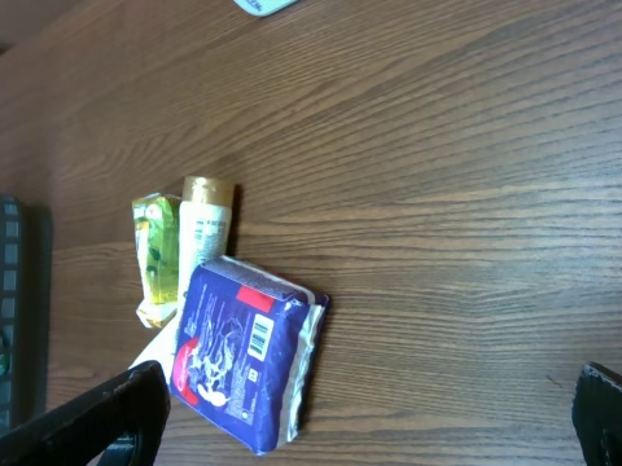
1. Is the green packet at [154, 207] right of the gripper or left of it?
Left.
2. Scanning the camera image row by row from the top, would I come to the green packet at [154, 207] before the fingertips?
Yes.
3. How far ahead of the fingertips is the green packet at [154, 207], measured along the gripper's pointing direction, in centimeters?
32.2 cm.
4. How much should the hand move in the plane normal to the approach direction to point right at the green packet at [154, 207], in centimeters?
Left 21.8 cm and down 8.3 cm.
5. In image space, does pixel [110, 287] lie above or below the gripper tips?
Above.
